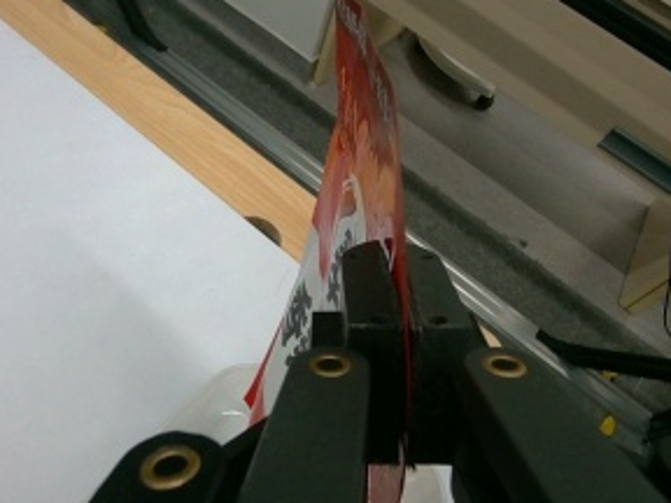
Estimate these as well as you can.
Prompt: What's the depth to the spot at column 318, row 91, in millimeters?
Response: ~1628 mm

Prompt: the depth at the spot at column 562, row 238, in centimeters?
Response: ~153.5 cm

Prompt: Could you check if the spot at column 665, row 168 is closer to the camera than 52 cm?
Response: no

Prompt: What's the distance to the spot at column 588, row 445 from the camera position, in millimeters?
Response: ~55 mm

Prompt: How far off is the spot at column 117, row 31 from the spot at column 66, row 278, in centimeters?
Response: ~138.2 cm

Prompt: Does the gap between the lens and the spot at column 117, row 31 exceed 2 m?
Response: no

